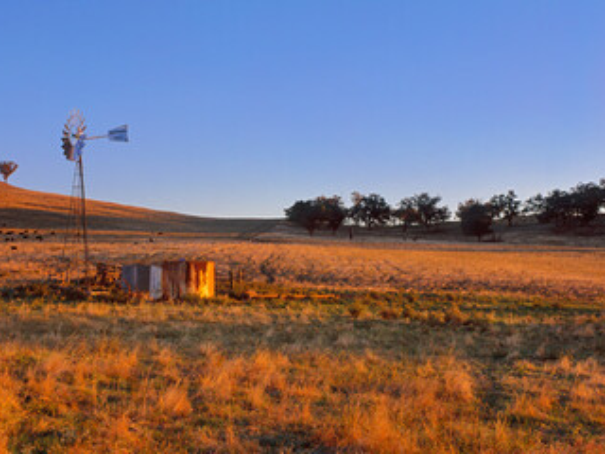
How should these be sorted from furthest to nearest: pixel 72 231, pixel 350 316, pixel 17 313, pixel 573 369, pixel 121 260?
pixel 72 231
pixel 121 260
pixel 350 316
pixel 17 313
pixel 573 369

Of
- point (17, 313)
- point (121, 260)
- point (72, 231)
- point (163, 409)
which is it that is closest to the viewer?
point (163, 409)

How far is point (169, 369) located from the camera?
33.3ft

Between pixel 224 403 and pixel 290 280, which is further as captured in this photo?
pixel 290 280

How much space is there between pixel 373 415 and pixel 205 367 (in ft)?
12.8

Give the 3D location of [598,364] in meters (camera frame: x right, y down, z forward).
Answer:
(5.93, 2.81, 13.67)

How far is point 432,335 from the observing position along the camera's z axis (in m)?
17.3

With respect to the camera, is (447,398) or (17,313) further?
(17,313)

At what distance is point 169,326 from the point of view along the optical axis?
54.0 ft

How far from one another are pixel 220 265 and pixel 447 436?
36.8 metres

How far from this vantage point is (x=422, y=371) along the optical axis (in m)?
11.1

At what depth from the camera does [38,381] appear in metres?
8.64

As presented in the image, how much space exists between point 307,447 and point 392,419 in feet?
4.37

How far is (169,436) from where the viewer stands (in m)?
6.67

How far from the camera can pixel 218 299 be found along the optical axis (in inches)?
966

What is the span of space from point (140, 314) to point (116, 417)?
1186 centimetres

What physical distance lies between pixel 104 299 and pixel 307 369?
14.0 metres

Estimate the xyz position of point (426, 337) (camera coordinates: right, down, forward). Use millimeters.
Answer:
(3149, 2908, 16911)

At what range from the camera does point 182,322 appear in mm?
17480

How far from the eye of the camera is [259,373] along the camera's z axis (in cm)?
1001

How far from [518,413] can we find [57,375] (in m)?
6.57

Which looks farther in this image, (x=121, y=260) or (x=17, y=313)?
(x=121, y=260)

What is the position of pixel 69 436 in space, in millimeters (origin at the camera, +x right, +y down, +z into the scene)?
(-2457, 2198, 6242)
